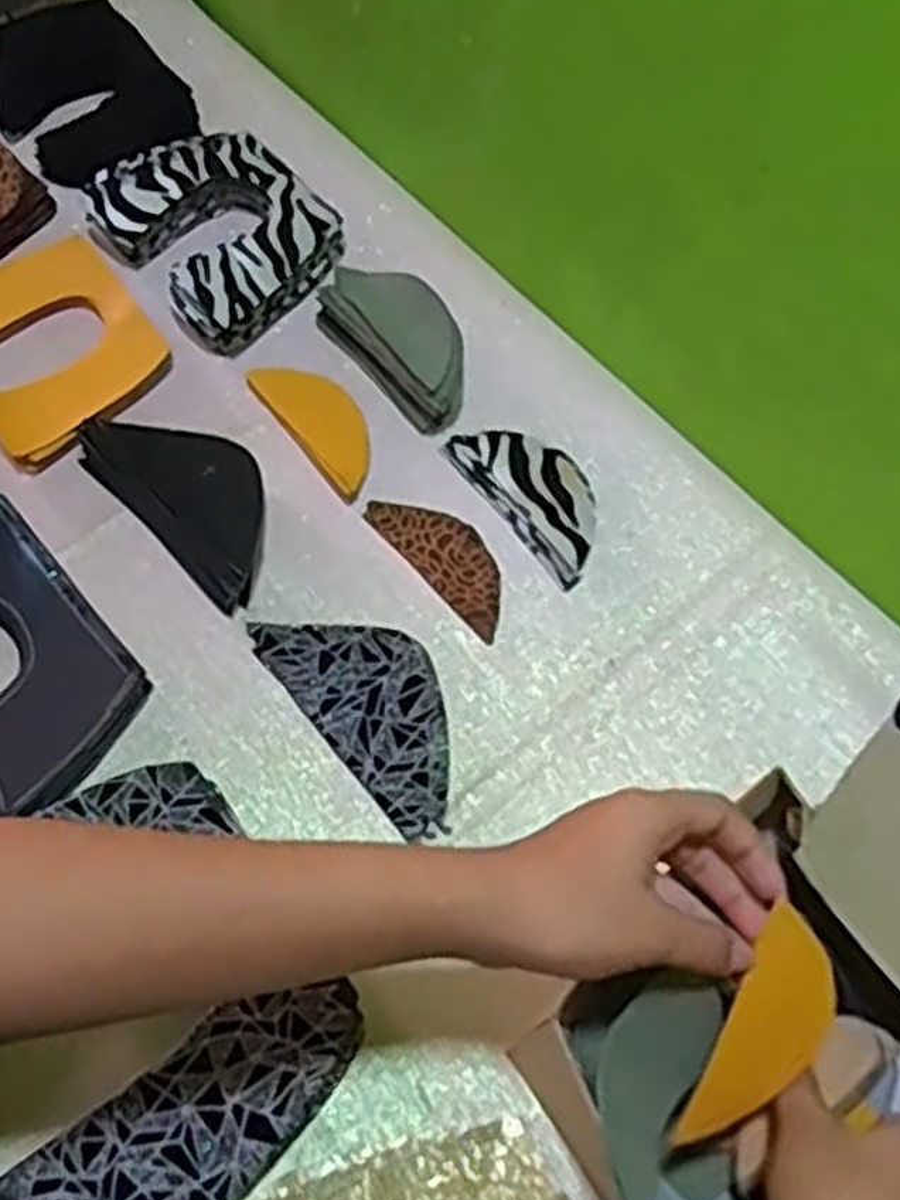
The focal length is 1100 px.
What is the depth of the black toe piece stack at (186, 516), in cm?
66.3
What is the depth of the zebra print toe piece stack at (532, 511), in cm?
67.1
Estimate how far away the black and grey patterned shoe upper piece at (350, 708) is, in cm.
60.3
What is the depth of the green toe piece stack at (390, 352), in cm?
71.1
